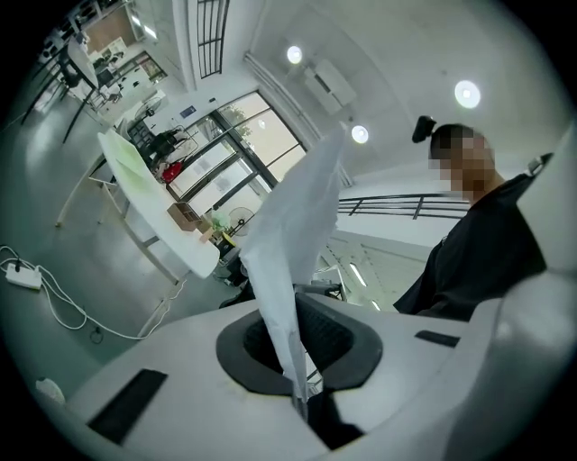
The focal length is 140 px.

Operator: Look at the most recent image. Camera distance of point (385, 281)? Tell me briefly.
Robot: About 10.7 feet.
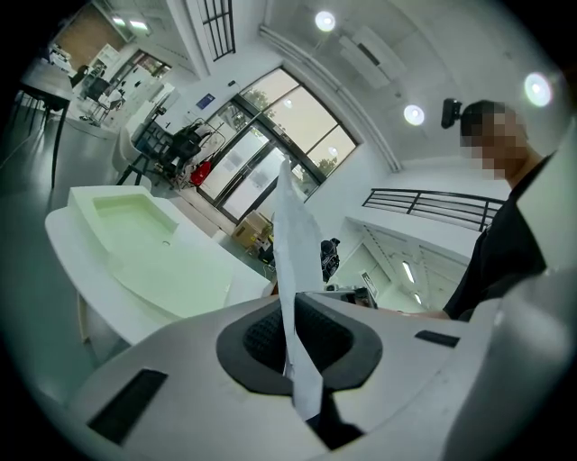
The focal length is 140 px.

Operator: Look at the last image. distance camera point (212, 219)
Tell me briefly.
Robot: I'd say 8.5 feet.
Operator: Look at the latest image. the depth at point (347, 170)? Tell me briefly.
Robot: I'd estimate 11.9 feet.
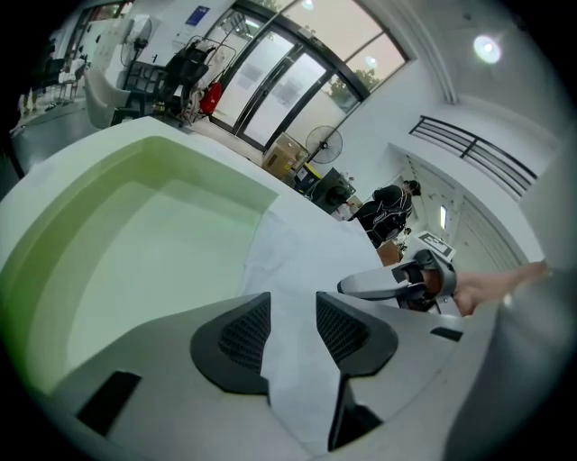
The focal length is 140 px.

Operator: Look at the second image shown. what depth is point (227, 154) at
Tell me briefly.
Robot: Point (227, 154) sits about 9.9 feet away.
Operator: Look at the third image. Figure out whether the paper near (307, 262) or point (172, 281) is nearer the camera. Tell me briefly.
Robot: Point (172, 281) is closer.
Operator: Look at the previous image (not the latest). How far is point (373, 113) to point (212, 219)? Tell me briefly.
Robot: That's roughly 16.2 feet.
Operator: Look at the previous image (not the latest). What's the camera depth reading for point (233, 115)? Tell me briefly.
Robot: Point (233, 115) sits about 9.1 feet away.
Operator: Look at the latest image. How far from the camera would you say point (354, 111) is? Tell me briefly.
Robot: 7.3 feet from the camera.
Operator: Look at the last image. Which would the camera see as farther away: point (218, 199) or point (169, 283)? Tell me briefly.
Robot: Point (218, 199), it's more distant.
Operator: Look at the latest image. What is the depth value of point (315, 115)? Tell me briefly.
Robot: Close to 7.9 feet.
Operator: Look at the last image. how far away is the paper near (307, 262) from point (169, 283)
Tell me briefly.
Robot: ~0.6 feet
